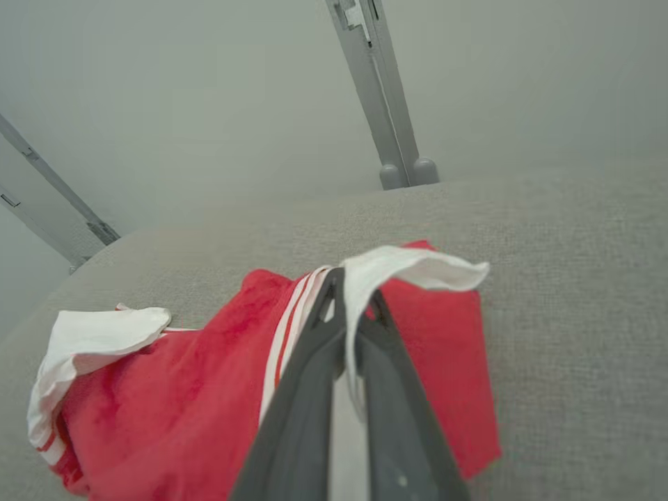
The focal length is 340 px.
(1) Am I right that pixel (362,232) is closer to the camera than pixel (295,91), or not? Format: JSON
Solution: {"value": true}
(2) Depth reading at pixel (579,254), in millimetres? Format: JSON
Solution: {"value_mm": 200}
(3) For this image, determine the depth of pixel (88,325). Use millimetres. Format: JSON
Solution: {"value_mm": 293}
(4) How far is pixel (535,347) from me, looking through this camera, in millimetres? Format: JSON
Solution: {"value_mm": 168}
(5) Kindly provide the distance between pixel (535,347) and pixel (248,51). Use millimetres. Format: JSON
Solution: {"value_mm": 615}
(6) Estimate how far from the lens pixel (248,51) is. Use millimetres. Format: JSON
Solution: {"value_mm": 579}
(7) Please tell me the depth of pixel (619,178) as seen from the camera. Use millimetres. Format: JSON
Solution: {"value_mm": 242}
